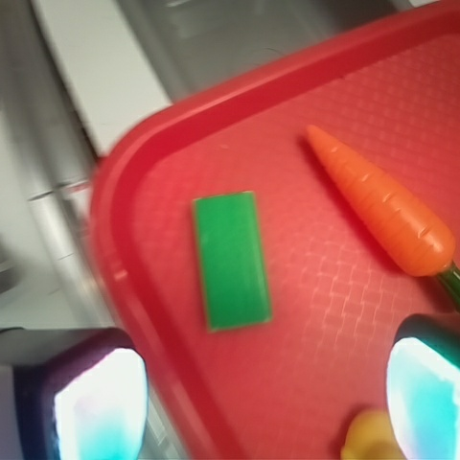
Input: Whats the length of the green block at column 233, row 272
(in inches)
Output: approx. 2.4 inches
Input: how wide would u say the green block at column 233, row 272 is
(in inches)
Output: approx. 1.2 inches
